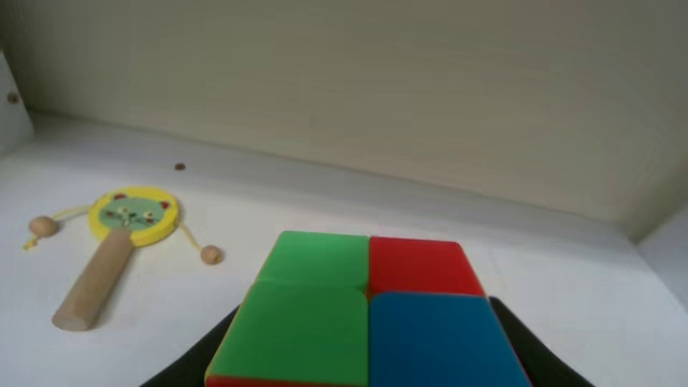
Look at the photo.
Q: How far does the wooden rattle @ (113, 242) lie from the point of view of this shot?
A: 21.3 centimeters
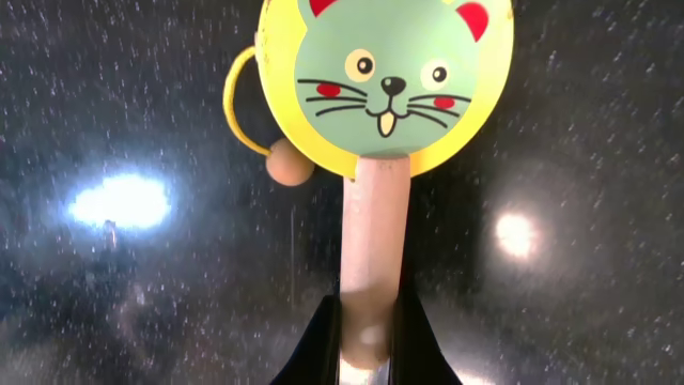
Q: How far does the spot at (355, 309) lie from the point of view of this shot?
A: 8.4 centimeters
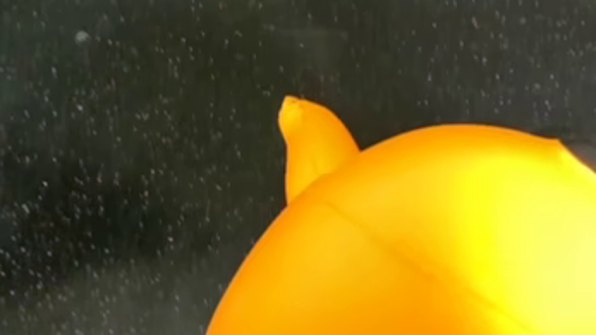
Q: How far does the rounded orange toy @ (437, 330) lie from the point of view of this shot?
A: 6.4 centimeters
